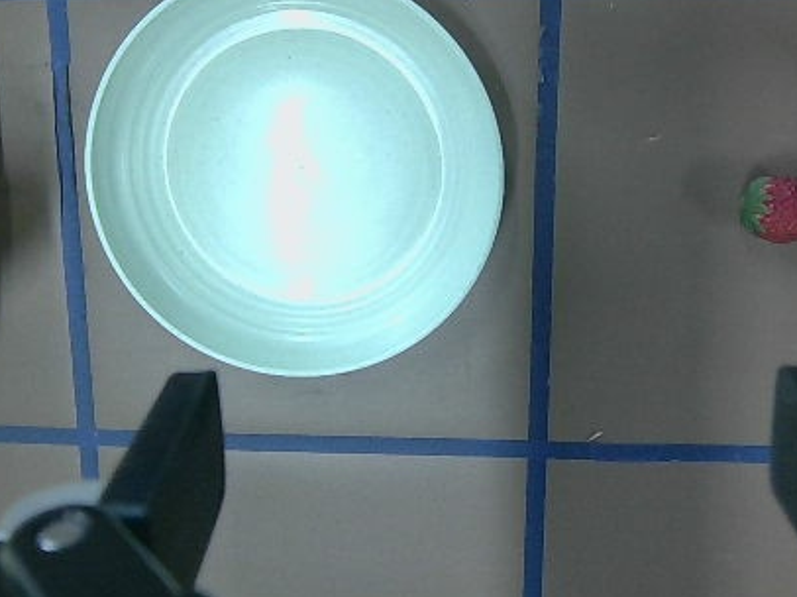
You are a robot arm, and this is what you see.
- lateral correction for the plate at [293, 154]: left
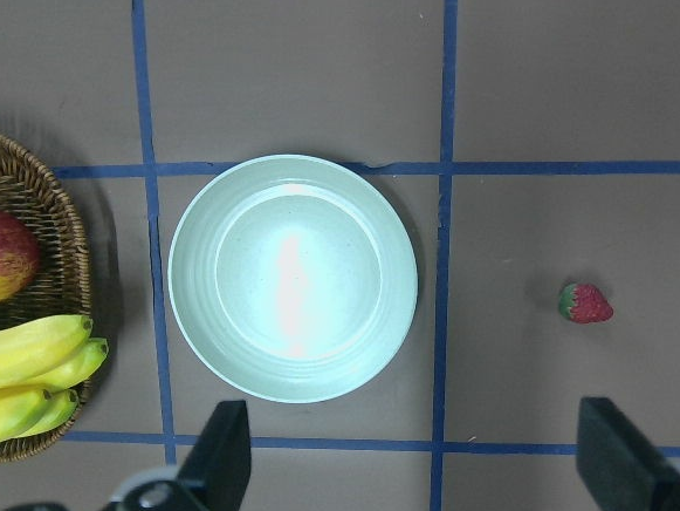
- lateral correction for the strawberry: right
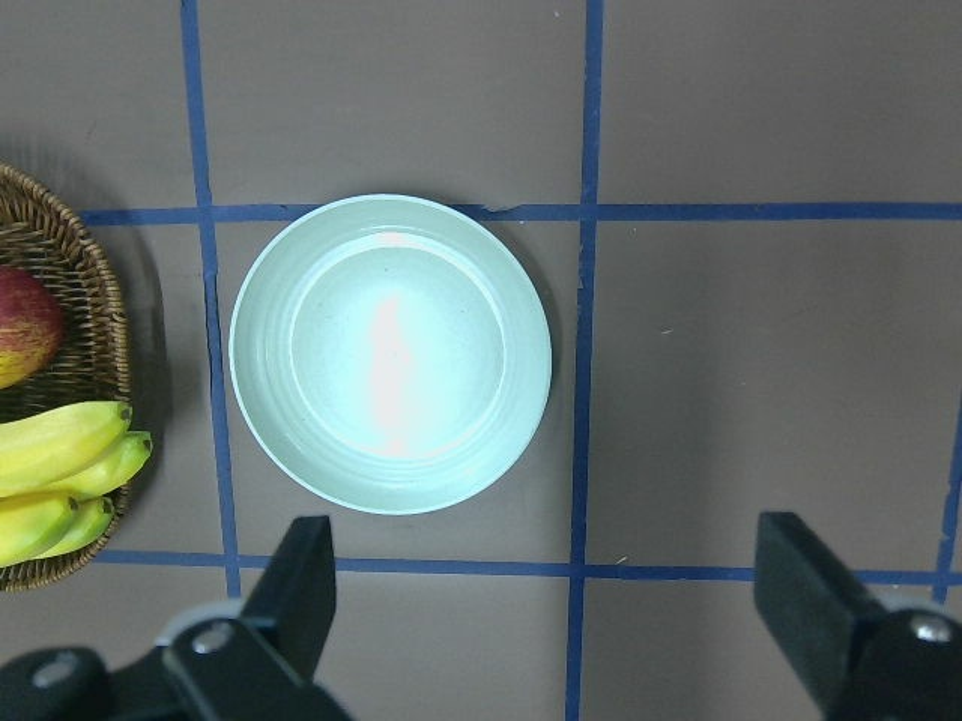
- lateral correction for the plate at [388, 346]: left
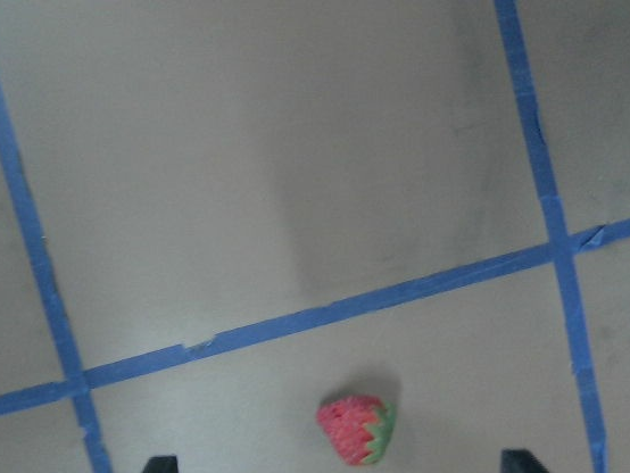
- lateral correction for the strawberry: right
